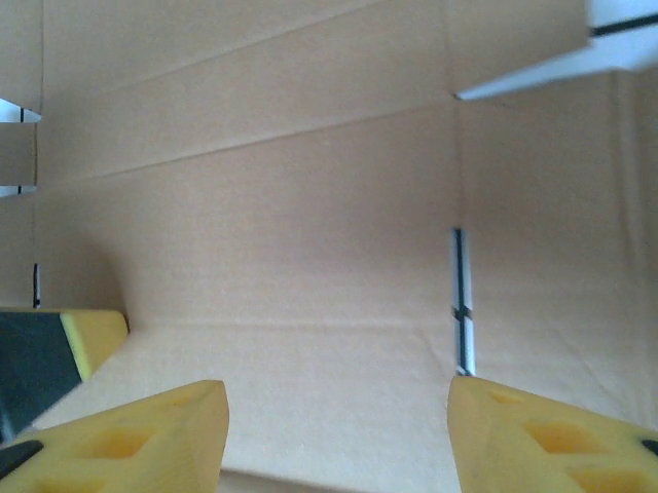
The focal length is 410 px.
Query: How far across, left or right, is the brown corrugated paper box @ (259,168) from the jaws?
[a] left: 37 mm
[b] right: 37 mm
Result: a
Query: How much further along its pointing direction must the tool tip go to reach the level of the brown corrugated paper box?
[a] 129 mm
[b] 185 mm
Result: a
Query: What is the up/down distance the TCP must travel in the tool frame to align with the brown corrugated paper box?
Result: up: 19 mm
